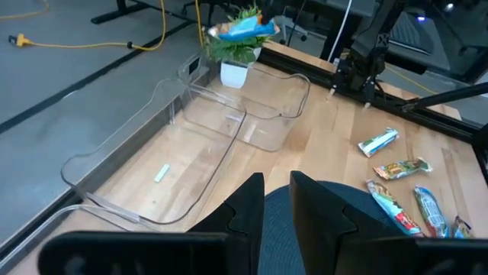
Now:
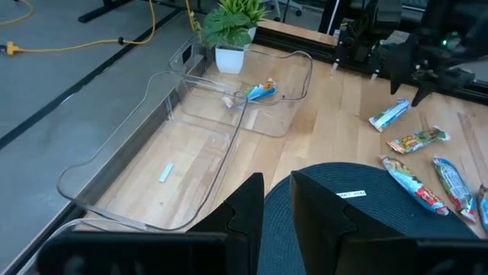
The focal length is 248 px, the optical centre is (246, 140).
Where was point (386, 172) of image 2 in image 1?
[369, 195]
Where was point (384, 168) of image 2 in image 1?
[368, 191]
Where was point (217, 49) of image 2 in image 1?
[223, 63]
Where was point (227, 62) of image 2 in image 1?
[231, 76]
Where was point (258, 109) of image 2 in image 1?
[255, 123]
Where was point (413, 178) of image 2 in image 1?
[394, 203]
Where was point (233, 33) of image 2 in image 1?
[240, 51]
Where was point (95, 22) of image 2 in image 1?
[107, 25]
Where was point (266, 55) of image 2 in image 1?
[268, 74]
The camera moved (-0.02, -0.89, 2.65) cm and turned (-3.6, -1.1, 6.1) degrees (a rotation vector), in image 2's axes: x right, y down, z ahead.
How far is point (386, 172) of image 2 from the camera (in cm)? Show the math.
In image 1: (369, 195)
Lens distortion: small
Corrected for the turn = (369, 195) rotated by (3.6, 1.1, -6.1) degrees = (378, 166)
Disparity in x = 378 − 386 = -8 px, too small to triangulate
Depth by eye ≈ 46.4 cm
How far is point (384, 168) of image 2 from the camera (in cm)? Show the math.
In image 1: (368, 191)
Lens distortion: small
Corrected for the turn = (368, 191) rotated by (3.6, 1.1, -6.1) degrees = (377, 162)
Disparity in x = 377 − 384 = -7 px, too small to triangulate
Depth by eye ≈ 47.3 cm
